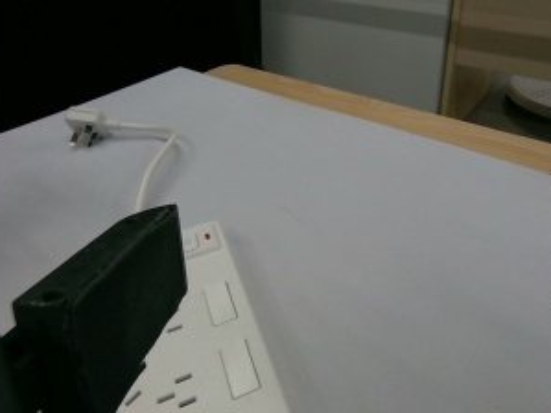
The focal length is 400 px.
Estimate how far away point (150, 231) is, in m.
0.078
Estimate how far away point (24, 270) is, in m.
0.288
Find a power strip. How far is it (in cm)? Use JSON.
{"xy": [209, 373], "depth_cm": 19.4}
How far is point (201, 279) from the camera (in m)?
0.243
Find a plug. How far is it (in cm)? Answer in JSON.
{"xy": [83, 118], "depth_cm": 42.0}
